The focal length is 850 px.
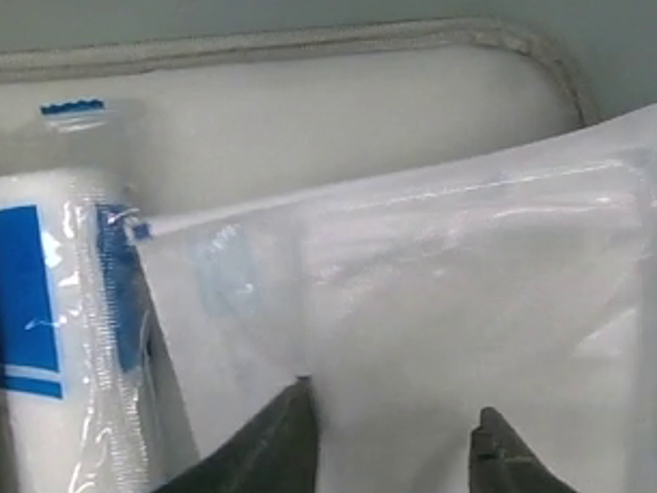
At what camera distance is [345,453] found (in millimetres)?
174

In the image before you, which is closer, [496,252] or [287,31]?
[496,252]

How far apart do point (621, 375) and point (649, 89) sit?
6.1cm

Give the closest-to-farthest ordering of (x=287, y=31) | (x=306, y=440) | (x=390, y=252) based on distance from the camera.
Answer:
1. (x=306, y=440)
2. (x=390, y=252)
3. (x=287, y=31)

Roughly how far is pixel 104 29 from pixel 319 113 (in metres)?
0.05

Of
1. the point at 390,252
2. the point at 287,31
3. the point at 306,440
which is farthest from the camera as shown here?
the point at 287,31

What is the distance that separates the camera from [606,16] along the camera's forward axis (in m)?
0.18

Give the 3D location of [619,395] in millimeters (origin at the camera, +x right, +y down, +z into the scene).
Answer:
(56, 28, 156)

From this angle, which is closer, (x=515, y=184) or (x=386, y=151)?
(x=515, y=184)

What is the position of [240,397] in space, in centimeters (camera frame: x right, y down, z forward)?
(-1.9, 3.2, 18.1)

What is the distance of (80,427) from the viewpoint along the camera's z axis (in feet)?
0.58

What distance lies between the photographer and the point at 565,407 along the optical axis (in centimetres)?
15.8

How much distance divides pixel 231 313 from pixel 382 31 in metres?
0.08

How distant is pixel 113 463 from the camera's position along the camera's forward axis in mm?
177

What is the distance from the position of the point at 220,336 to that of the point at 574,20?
106 mm

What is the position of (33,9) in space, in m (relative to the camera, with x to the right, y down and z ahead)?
(-0.062, -0.050, 0.190)

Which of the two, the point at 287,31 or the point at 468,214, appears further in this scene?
the point at 287,31

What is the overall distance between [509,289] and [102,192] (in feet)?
0.29

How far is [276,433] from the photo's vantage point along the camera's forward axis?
12.4 centimetres

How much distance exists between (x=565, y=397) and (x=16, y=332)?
0.11m

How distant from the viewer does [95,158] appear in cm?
20.8

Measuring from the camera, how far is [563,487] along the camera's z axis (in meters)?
0.10

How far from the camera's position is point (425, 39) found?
0.21m
